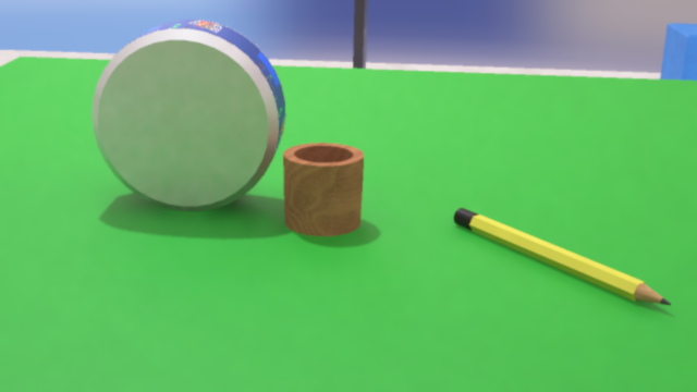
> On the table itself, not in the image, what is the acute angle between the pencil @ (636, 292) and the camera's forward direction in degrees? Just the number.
38
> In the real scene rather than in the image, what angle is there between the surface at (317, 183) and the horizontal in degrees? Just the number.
89
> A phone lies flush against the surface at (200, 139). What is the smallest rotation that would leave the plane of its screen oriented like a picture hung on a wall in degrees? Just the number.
0
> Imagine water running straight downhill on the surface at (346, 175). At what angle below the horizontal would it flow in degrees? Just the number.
89
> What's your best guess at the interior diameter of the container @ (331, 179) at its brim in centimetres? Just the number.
2.6
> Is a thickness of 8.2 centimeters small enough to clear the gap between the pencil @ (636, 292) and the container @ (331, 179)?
nope
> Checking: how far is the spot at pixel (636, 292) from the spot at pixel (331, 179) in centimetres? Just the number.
13.4
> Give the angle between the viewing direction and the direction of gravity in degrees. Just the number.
71
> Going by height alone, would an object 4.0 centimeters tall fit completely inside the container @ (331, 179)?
nope
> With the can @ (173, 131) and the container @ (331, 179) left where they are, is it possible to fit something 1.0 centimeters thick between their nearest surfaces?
nope
